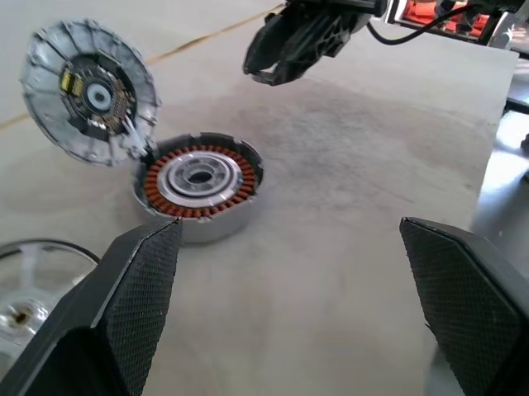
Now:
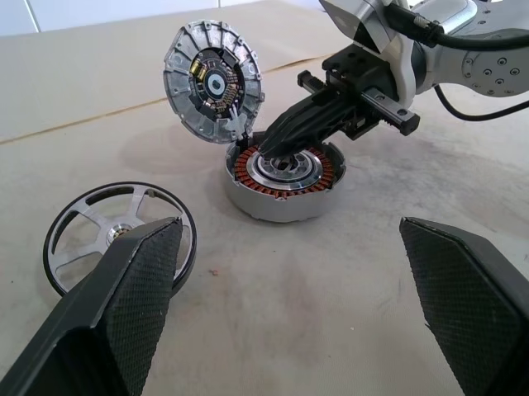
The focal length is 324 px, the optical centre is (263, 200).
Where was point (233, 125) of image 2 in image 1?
[131, 141]
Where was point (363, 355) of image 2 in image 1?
[322, 365]
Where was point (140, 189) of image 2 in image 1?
[29, 249]
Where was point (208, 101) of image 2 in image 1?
[94, 119]
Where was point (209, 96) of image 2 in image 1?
[93, 113]
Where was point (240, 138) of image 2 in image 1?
[144, 153]
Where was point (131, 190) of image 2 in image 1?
[19, 252]
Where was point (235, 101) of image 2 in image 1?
[128, 111]
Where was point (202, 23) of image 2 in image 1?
[61, 25]
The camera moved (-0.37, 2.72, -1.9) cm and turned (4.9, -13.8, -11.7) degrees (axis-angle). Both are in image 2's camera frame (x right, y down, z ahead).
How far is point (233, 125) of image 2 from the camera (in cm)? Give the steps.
Match in image 1: (131, 141)
Lens distortion: small
With the camera's turn undone = (131, 141) rotated by (-4.9, 13.8, 11.7) degrees = (227, 156)
Parallax in y = 156 - 125 = 31 px
Pixels from centre = 156 - 200 = -44 px
Depth = (focal length * move down - pixels from centre * move ahead) / parallax = (324 * 2.72 - (-44) * (-1.9)) / 31 = (881.28 - 83.6) / 31 = 797.68 / 31 = 25.7 cm
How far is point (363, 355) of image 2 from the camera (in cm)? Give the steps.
Match in image 1: (322, 365)
Lens distortion: small
With the camera's turn undone = (322, 365) rotated by (-4.9, 13.8, 11.7) degrees = (370, 432)
Parallax in y = 432 - 355 = 77 px
Pixels from centre = 432 - 200 = 232 px
Depth = (focal length * move down - pixels from centre * move ahead) / parallax = (324 * 2.72 - 232 * (-1.9)) / 77 = (881.28 - (-440.8)) / 77 = 1322.08 / 77 = 17.2 cm
